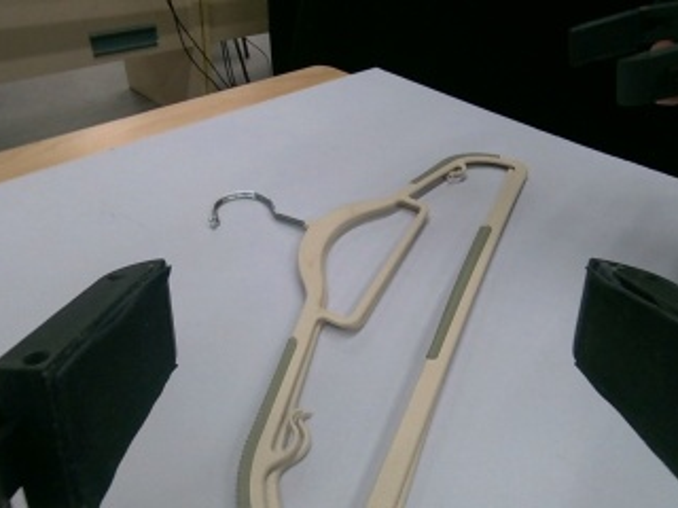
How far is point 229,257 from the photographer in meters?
0.323

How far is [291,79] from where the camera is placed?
0.641m

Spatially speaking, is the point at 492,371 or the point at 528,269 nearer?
the point at 492,371

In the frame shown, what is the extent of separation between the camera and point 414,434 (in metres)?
0.228

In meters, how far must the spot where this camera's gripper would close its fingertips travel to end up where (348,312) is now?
0.183

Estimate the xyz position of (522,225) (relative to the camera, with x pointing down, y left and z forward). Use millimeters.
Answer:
(-24, -152, 386)

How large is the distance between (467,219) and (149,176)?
0.272 metres

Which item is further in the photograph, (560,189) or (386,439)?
(560,189)

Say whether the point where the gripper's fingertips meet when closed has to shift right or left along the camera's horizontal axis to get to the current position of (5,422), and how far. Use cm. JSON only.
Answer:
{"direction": "left", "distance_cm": 5.1}

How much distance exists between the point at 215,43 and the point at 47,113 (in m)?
0.720

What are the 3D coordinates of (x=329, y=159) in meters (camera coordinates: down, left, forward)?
(-0.090, 0.009, 0.441)

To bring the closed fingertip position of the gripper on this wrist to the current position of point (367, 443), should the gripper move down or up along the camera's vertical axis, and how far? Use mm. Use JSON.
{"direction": "down", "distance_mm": 86}

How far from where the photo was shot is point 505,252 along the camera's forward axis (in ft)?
1.166

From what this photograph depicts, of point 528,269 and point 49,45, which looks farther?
point 49,45

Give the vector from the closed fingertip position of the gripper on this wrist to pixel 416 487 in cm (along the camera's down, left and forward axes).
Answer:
(10.1, -2.9, 9.9)

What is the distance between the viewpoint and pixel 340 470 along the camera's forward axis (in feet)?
0.705

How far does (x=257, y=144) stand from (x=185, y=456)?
1.023 ft

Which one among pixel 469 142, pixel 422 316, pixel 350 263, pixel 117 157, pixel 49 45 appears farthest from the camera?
pixel 49 45

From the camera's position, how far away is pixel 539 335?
0.293m

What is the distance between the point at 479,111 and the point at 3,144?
1.625 m

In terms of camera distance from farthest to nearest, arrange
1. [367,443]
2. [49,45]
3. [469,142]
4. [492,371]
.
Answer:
1. [49,45]
2. [469,142]
3. [492,371]
4. [367,443]

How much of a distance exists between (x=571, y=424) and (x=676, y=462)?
0.193 m

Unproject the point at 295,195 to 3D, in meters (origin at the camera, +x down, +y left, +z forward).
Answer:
(-0.049, 0.037, 0.390)

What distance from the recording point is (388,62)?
1.213 metres

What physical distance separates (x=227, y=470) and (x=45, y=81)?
89.45 inches

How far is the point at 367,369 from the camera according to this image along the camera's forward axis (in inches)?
10.28

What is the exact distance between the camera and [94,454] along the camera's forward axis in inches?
2.63
